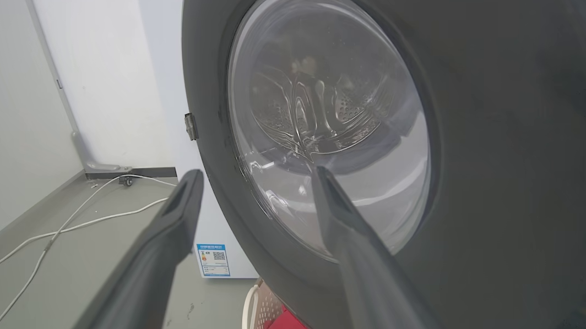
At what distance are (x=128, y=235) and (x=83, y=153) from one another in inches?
21.07

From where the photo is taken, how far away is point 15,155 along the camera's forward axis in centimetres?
82.6

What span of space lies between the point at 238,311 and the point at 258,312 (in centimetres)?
15.0

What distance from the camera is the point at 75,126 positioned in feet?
3.519

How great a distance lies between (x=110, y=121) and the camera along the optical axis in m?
1.078

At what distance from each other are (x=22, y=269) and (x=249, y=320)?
80.4cm

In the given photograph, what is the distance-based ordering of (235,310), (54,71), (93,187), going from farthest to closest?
1. (93,187)
2. (54,71)
3. (235,310)

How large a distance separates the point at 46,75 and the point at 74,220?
579 mm

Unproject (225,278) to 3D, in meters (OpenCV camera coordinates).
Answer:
(-0.172, 0.289, 0.679)

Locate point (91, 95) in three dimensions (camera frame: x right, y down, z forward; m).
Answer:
(-0.830, -0.285, 1.025)

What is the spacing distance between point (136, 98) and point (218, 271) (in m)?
0.786

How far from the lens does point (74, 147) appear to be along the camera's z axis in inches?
42.74

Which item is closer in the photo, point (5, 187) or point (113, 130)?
point (5, 187)

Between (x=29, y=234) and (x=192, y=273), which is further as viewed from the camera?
(x=29, y=234)

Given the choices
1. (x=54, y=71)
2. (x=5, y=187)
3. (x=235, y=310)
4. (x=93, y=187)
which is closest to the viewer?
(x=235, y=310)

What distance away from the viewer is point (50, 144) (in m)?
0.964

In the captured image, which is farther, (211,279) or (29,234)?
(29,234)

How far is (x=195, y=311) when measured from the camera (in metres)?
0.630

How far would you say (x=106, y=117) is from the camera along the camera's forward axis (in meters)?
1.068

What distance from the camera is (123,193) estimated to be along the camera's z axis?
109.1 cm

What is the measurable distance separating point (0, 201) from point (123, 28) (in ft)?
2.355

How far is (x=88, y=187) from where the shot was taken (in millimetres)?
1144

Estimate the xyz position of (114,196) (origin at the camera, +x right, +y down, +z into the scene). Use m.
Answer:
(-0.752, 0.135, 1.077)
